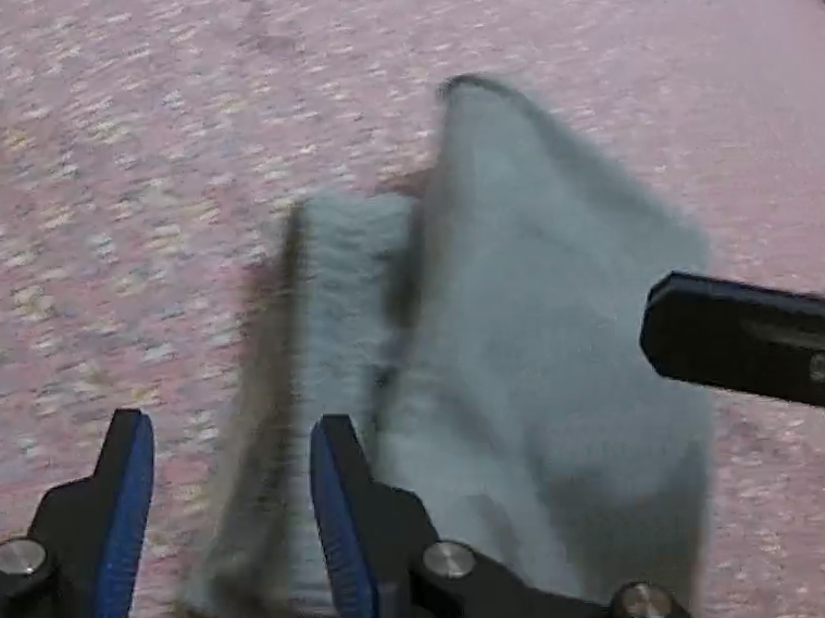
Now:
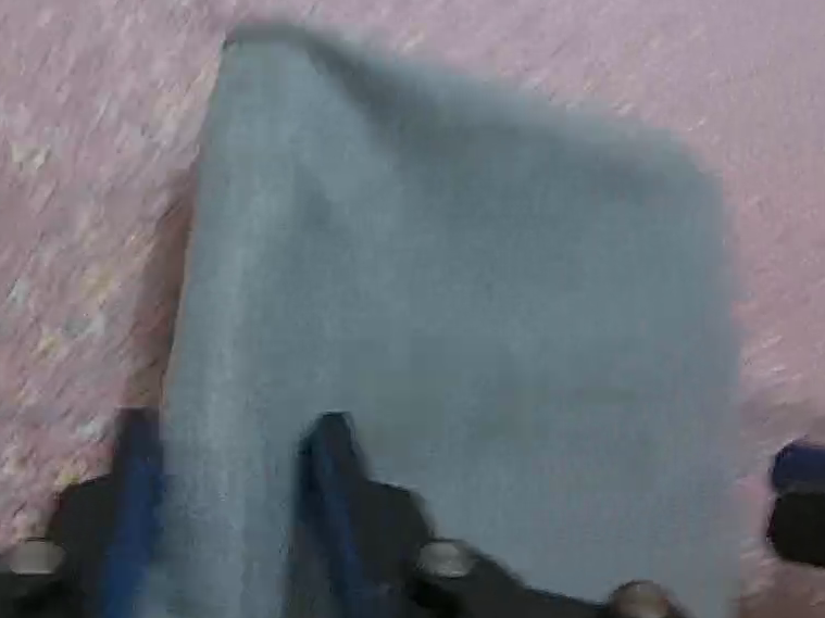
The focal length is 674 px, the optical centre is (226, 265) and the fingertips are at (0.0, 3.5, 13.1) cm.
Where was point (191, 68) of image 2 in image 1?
[245, 80]
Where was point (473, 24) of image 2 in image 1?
[475, 68]
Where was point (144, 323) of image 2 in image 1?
[208, 272]
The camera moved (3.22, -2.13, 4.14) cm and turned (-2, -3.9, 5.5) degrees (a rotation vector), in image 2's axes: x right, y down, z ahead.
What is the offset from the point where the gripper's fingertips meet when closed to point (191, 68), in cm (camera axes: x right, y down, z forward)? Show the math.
In image 1: (245, 80)
Lens distortion: small
Without the rotation = (245, 80) rotated by (2, 3.9, -5.5) degrees = (272, 51)
Shift in x = 272 - 191 = 81 px
Pixels from centre = 272 - 226 = 46 px
Depth = (focal length * move right - pixels from centre * move ahead) / shift = (674 * 3.22 - 46 * 4.14) / 81 = (2170.28 - 190.44) / 81 = 1979.84 / 81 = 24.4 cm
Right of the camera ~ -1.3 cm
Down from the camera ~ -7.4 cm
Offset = (right, down, depth) - fingertips = (-1.3, -7.4, 24.4) - (0.0, 3.5, 13.1) = (-1.3, -10.9, 11.3) cm
Is that point where the fingertips would close? no
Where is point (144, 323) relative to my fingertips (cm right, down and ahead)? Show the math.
In image 1: (208, 272)
Lens distortion: small
Without the rotation = (208, 272) rotated by (2, 3.9, -5.5) degrees = (253, 248)
Shift in x = 253 - 144 = 109 px
Pixels from centre = 253 - 226 = 27 px
Depth = (focal length * move right - pixels from centre * move ahead) / shift = (674 * 3.22 - 27 * 4.14) / 109 = (2170.28 - 111.78) / 109 = 2058.5 / 109 = 18.9 cm
Right of the camera = (x - centre x) * depth / focal length = (144 - 226) * 18.9 / 674 = -2.3 cm
Down from the camera = (y - centre y) * depth / focal length = (323 - 265) * 18.9 / 674 = 1.6 cm
Offset = (right, down, depth) - fingertips = (-2.3, 1.6, 18.9) - (0.0, 3.5, 13.1) = (-2.3, -1.9, 5.8) cm
Is that point where the fingertips would close? no
